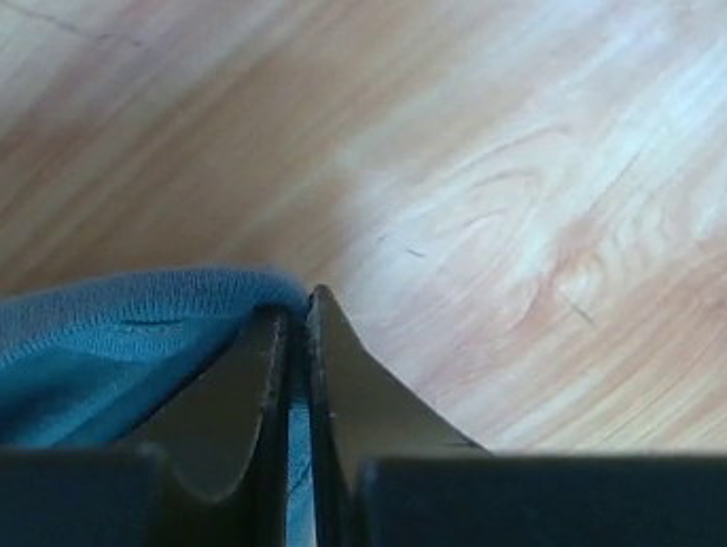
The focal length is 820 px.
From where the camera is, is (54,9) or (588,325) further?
(588,325)

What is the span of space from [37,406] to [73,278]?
30 millimetres

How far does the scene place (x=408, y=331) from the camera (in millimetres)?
194

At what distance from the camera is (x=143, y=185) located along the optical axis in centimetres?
17.7

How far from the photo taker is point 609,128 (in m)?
0.17

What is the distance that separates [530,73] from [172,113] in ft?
0.24

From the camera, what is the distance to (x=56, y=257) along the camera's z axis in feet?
0.61

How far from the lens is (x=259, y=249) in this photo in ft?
0.60

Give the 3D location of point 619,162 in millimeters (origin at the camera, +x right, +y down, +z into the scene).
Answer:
(53, -23, 172)

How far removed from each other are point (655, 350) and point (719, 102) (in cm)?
6.0

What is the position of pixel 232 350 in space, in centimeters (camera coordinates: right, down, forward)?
(-1.8, 1.0, 11.1)

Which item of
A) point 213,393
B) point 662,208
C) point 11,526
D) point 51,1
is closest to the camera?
point 11,526

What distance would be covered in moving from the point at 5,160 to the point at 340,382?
0.11 meters

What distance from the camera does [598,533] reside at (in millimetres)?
34

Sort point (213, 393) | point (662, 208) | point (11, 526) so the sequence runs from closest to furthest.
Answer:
1. point (11, 526)
2. point (213, 393)
3. point (662, 208)

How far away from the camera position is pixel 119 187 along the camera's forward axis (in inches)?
6.98

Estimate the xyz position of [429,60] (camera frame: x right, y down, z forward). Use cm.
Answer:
(1.3, -4.2, 16.2)

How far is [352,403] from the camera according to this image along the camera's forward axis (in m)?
0.09

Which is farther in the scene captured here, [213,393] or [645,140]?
[645,140]

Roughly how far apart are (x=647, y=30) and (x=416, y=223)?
0.06 metres

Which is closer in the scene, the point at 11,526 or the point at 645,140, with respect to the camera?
the point at 11,526

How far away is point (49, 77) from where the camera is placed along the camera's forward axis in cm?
16.4

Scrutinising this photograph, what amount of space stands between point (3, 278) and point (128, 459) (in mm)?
173
